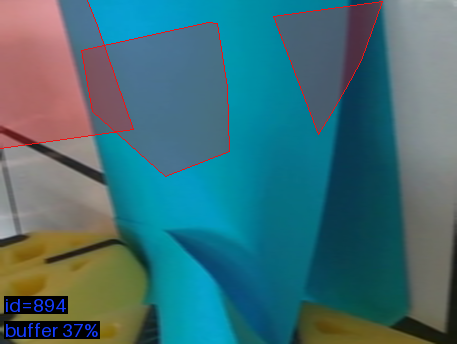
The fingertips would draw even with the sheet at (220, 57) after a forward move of 3 cm.
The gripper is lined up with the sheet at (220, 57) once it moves 0 cm right and 4 cm up.
